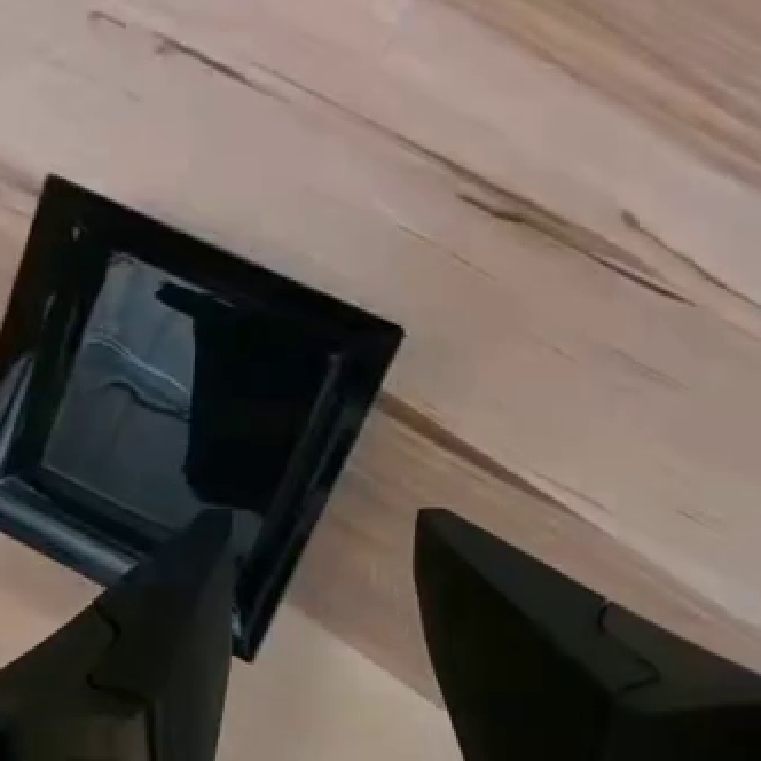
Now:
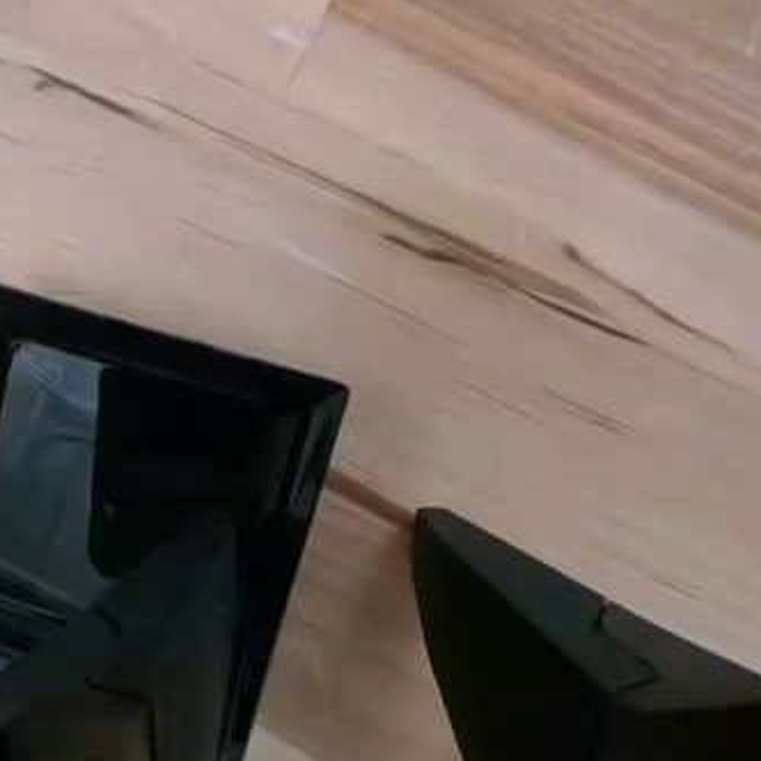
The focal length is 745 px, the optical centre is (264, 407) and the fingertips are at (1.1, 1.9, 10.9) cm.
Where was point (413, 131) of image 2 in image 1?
[491, 101]
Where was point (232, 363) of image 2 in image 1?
[305, 296]
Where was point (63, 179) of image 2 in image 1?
[176, 132]
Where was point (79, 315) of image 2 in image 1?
[176, 235]
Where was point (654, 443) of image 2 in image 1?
[688, 392]
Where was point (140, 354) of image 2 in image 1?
[226, 278]
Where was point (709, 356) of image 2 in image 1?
[746, 316]
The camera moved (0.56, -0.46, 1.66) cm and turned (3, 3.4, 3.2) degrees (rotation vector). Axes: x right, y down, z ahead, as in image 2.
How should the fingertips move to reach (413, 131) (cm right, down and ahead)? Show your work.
Same point in image 1: (491, 101)
Lens distortion: small, but the parallax is too slight for a reliable depth
Estimated depth ≈ 10.3 cm
Right of the camera = (x - centre x) × depth / focal length = (413 - 264) × 10.3 / 745 = 2.1 cm
Down from the camera = (y - centre y) × depth / focal length = (131 - 407) × 10.3 / 745 = -3.8 cm
From the fingertips = (right, down, depth) - fingertips = (2.1, -3.8, 10.3) - (1.1, 1.9, 10.9) = (1.0, -5.7, -0.6) cm
Between the fingers? no
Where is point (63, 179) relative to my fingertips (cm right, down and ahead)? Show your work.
Same point in image 1: (176, 132)
Lens distortion: small
With the camera's turn undone = (176, 132) rotated by (-3, -3.4, -3.2) degrees = (119, 180)
Disparity in x = 119 - 63 = 56 px
Pixels from centre = 119 - 264 = -145 px
Depth = (focal length × move right - pixels from centre × move ahead) / disparity = (745 × 0.56 - (-145) × 1.66) / 56 = (417.2 - (-240.7)) / 56 = 657.9 / 56 = 11.7 cm
Right of the camera = (x - centre x) × depth / focal length = (63 - 264) × 11.7 / 745 = -3.2 cm
Down from the camera = (y - centre y) × depth / focal length = (179 - 407) × 11.7 / 745 = -3.6 cm
From the fingertips = (right, down, depth) - fingertips = (-3.2, -3.6, 11.7) - (1.1, 1.9, 10.9) = (-4.3, -5.5, 0.8) cm
Between the fingers? no
